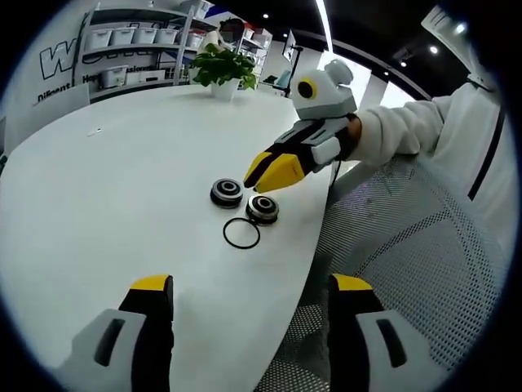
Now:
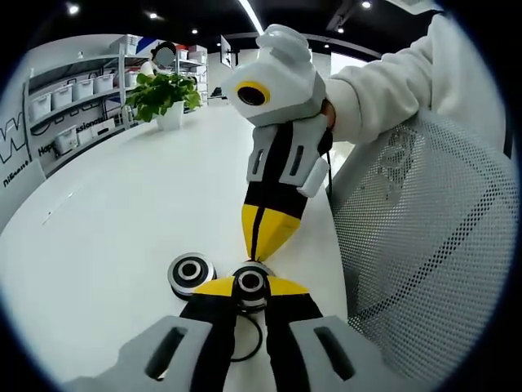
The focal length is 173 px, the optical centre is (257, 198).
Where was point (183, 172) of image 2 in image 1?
[230, 136]
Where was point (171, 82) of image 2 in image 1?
[235, 60]
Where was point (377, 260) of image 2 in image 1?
[348, 240]
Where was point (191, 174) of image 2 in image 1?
[236, 139]
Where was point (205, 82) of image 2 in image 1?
[261, 66]
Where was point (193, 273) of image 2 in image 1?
[231, 188]
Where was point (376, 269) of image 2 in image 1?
[345, 246]
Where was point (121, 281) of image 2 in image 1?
[170, 185]
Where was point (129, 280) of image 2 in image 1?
[176, 185]
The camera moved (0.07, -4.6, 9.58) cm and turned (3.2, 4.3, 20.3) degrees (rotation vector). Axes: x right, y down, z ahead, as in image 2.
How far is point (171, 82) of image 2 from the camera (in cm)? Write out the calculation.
Same point in image 1: (235, 60)
Lens distortion: too large to triangulate
Depth by eye ≈ 56.8 cm
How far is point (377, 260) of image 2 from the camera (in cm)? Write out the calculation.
Same point in image 1: (348, 240)
Lens distortion: too large to triangulate
Depth by eye ≈ 16.4 cm
